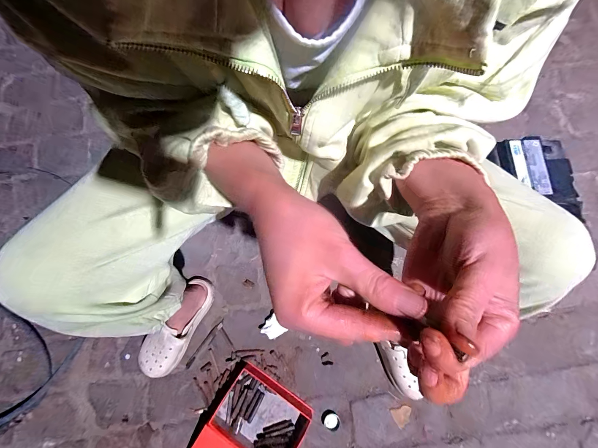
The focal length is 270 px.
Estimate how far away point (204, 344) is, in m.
0.721
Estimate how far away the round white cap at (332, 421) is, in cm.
68.8
